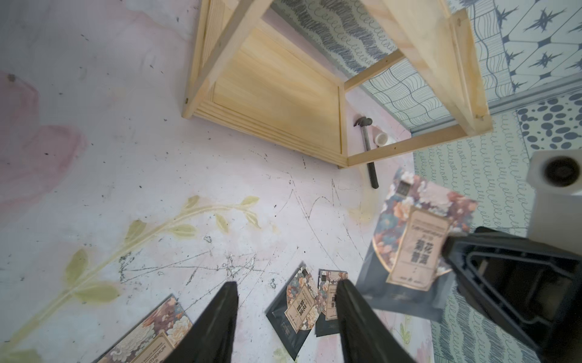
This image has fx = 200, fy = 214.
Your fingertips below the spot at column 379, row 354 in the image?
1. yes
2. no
2
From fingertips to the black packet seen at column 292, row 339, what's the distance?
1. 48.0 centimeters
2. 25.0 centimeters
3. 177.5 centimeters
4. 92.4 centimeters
2
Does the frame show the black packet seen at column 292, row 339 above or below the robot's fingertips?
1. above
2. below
2
